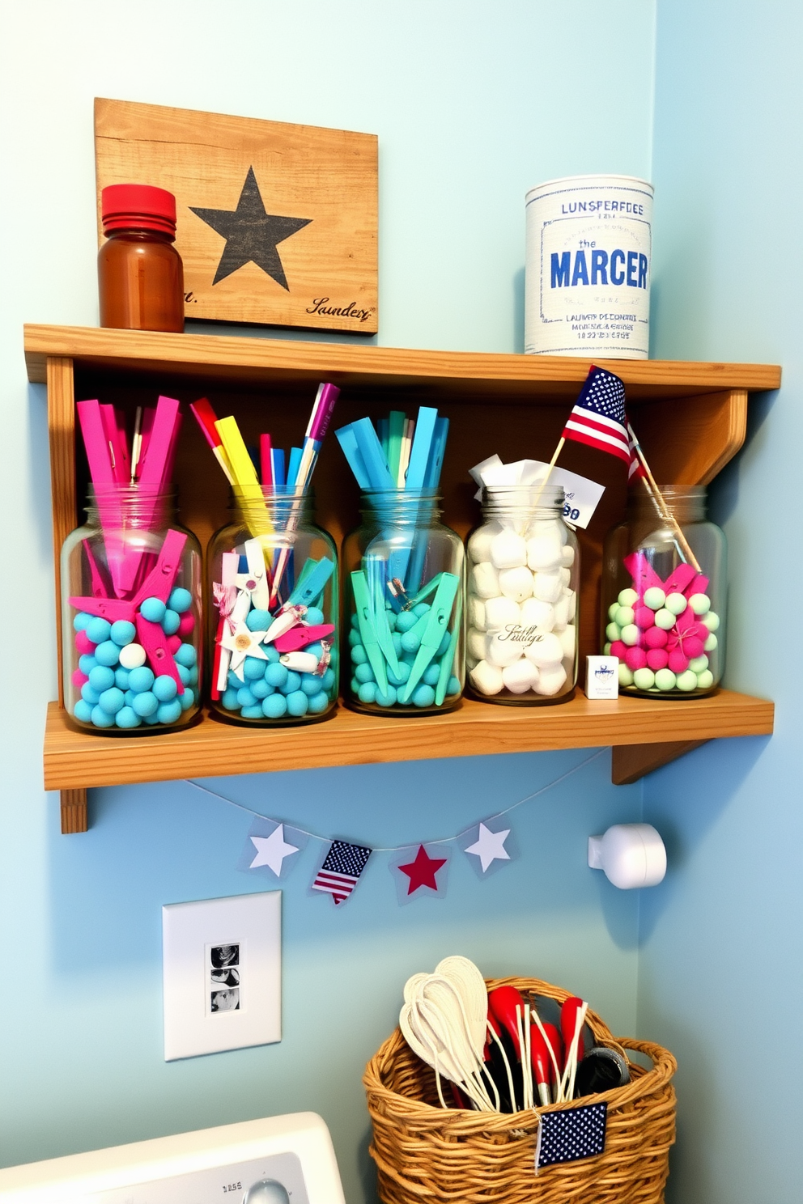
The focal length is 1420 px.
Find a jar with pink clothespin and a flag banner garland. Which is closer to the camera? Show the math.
Jar with pink clothespin: at (131, 613), depth ≈ 91.3 cm
Flag banner garland: at (405, 861), depth ≈ 114.7 cm
Compare the depths: 91.3 < 114.7
Answer: jar with pink clothespin
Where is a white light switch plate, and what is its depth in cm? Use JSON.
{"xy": [222, 974], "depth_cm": 109.7}
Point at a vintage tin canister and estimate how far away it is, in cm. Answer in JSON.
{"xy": [588, 268], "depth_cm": 102.2}
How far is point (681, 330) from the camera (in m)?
1.136
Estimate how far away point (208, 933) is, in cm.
109.3
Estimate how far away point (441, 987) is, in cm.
109.4
